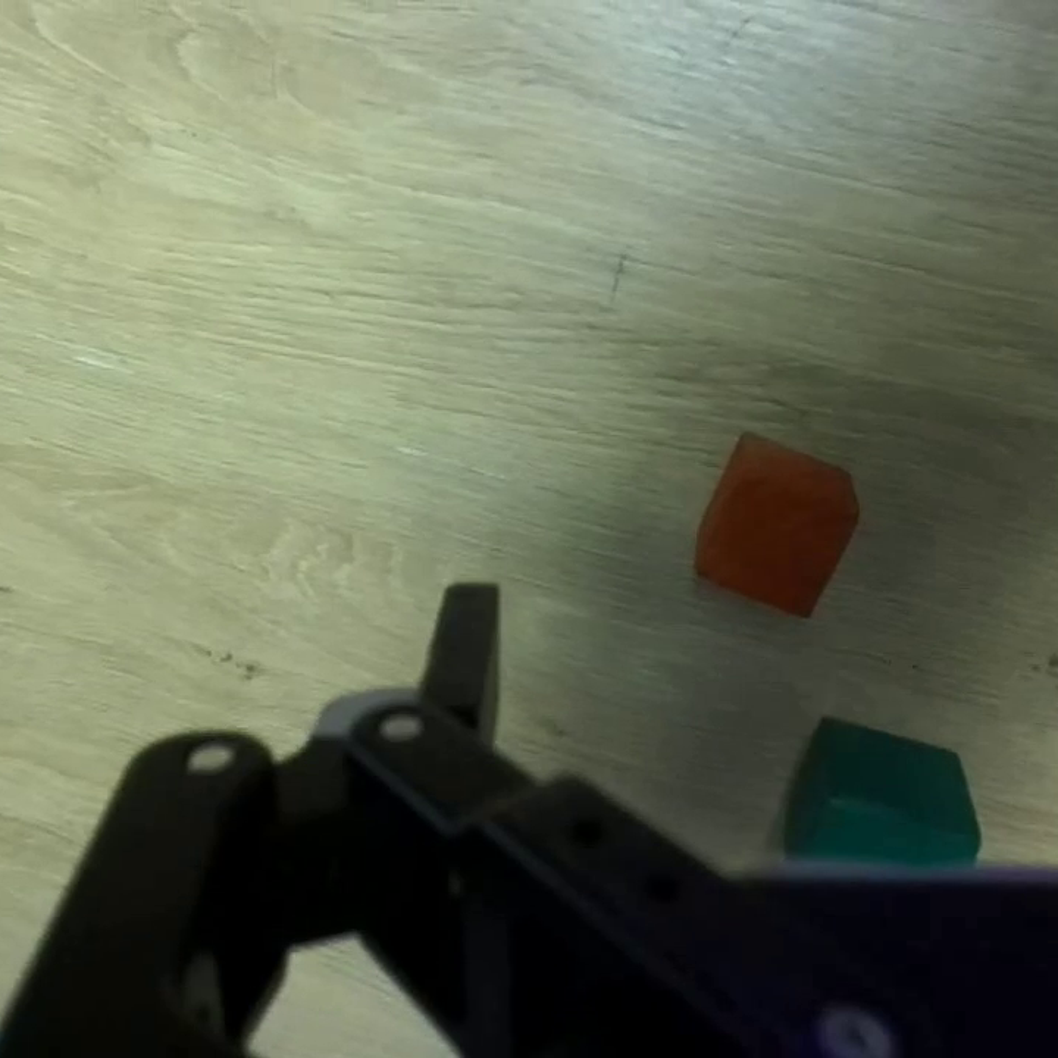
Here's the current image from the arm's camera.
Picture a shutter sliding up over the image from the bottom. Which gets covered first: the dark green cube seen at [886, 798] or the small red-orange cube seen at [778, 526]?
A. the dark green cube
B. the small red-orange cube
A.
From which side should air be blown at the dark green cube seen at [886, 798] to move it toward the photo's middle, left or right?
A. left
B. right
B.
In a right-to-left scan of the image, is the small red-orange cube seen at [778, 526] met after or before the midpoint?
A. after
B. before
B.
